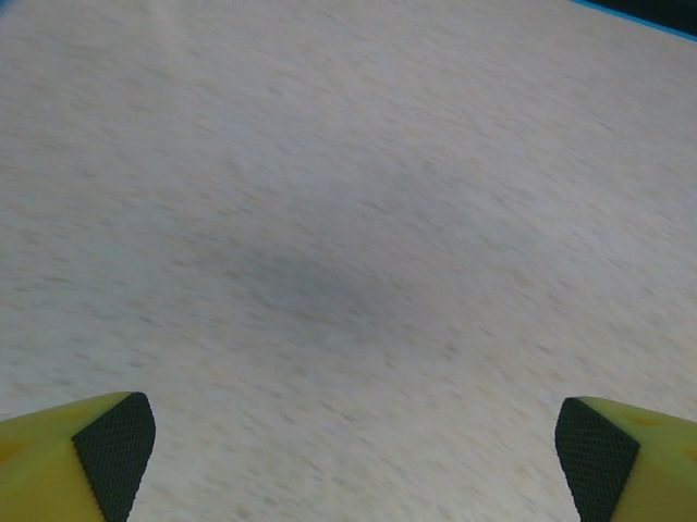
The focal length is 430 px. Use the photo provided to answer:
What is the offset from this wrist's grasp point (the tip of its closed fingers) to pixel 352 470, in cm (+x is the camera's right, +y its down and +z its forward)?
(0.1, 8.0, 13.6)

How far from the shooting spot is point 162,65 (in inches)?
12.94

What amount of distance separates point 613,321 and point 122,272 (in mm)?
325

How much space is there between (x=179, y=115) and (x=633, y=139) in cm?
38.0

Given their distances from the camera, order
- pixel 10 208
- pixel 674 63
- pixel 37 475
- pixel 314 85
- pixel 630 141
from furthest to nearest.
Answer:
pixel 674 63
pixel 630 141
pixel 314 85
pixel 10 208
pixel 37 475

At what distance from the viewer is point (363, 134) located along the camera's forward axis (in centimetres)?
32.8

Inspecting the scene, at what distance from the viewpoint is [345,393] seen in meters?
0.246

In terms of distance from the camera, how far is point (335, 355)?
0.833 feet

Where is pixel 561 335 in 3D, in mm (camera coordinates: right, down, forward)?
(142, 50, 280)

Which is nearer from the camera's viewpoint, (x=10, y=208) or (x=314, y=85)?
(x=10, y=208)

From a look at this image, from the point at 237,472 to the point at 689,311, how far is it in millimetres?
324

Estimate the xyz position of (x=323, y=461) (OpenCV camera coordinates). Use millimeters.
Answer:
(-13, 109, 229)

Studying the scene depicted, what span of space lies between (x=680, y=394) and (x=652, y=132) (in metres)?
0.234

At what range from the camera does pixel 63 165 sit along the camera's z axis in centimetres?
28.1

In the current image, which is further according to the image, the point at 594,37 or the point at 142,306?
the point at 594,37

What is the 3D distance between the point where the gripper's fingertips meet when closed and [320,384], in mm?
158

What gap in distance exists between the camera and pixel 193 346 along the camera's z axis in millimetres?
244

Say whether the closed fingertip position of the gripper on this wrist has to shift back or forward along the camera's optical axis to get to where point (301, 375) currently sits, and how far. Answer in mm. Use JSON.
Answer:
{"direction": "forward", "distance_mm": 153}

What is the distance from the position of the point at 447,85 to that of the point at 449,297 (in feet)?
0.642

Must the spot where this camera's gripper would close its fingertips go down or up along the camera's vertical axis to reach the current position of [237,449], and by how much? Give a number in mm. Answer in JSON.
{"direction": "down", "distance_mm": 67}

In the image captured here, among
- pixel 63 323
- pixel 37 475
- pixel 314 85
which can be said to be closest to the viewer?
pixel 37 475

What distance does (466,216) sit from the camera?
31.0cm

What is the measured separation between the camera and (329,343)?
0.842ft

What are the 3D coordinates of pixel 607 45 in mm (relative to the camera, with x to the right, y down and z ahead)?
(260, -217, 422)

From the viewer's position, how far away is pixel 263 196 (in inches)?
11.54

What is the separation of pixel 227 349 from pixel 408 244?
13.7 cm

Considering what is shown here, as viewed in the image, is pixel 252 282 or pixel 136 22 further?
pixel 136 22
